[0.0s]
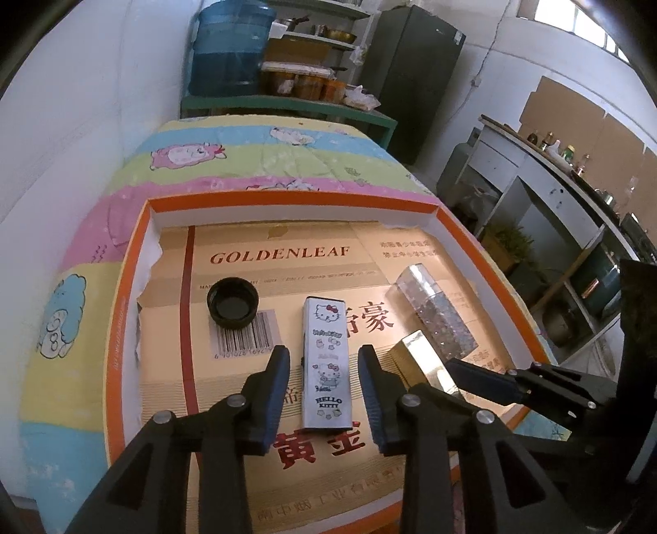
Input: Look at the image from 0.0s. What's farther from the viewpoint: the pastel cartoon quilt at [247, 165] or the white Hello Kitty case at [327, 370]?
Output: The pastel cartoon quilt.
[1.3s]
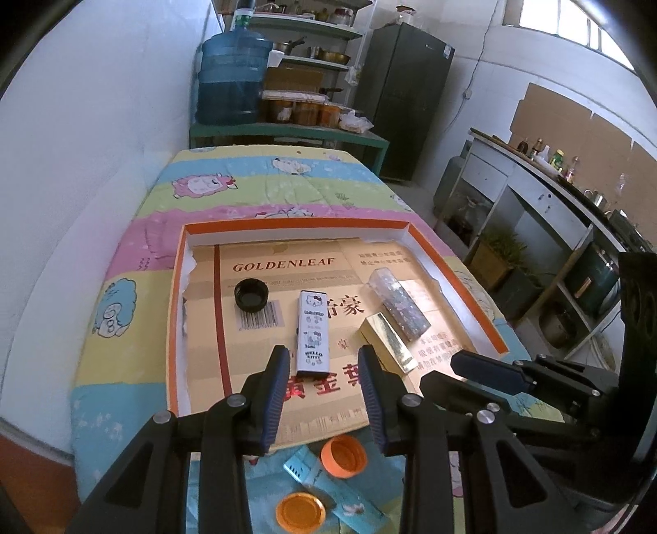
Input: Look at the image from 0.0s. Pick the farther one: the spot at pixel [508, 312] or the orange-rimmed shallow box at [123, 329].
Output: The spot at pixel [508, 312].
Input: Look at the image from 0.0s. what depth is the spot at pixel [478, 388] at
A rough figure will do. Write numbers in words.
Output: One hundred thirty-one millimetres.
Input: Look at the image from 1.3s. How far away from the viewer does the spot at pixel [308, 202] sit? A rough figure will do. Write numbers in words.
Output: Three hundred ninety-two millimetres.
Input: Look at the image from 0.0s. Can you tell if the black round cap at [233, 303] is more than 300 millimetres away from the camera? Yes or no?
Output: No.
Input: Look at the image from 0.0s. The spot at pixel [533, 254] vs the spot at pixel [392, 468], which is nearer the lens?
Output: The spot at pixel [392, 468].
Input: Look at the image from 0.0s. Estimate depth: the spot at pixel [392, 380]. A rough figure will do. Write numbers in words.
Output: Ninety-one millimetres.
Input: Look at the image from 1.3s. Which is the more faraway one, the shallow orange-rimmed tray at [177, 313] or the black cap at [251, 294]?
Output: The black cap.
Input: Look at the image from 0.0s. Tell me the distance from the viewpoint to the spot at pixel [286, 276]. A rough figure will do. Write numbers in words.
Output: One hundred seventy-eight millimetres.
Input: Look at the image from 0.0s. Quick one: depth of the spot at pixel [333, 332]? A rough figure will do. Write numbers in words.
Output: One hundred forty-two millimetres.
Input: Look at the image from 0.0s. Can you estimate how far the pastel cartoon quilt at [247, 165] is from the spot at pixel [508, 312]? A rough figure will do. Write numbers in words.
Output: Three hundred forty-five millimetres.
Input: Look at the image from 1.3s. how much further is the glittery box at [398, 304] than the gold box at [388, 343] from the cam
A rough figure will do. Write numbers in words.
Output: Thirty-four millimetres.
